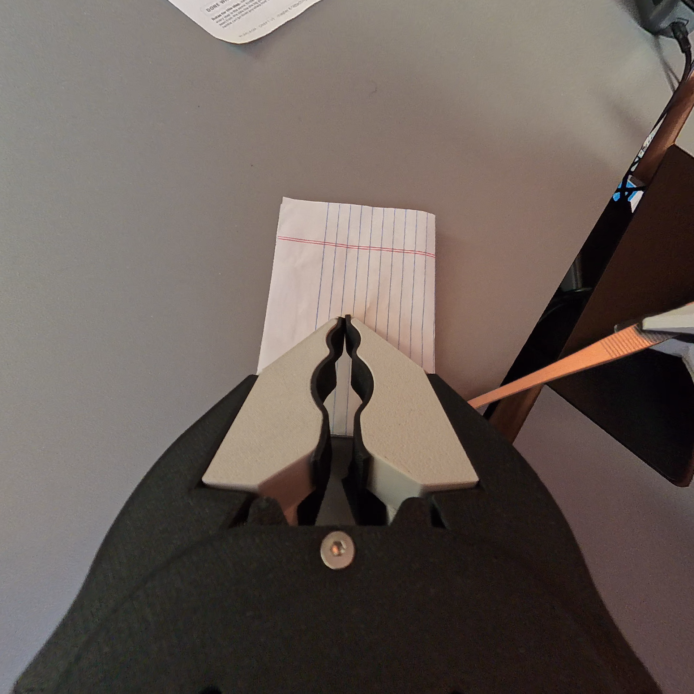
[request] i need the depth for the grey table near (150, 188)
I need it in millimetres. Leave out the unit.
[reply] 159
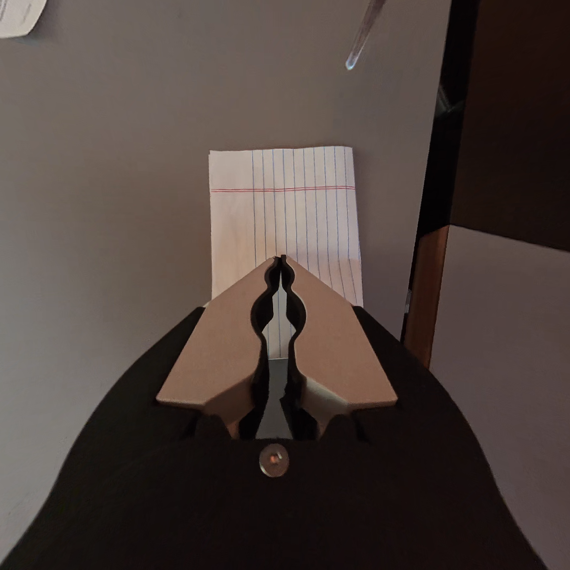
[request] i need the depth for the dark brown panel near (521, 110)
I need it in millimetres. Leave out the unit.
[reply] 177
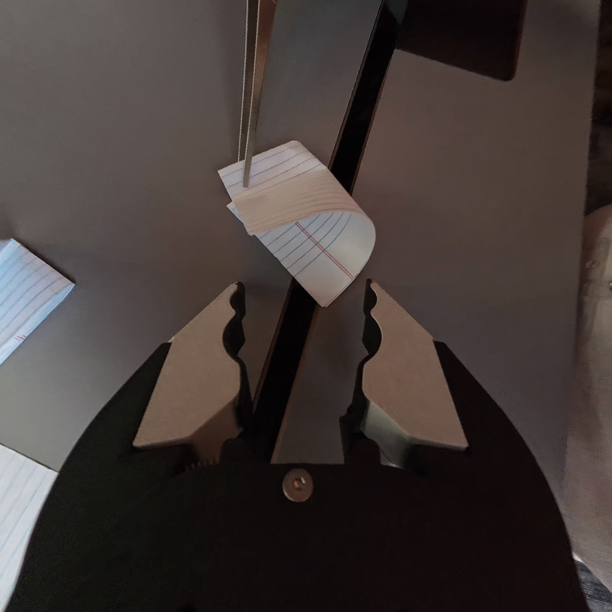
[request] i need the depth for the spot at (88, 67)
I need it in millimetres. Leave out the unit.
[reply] 179
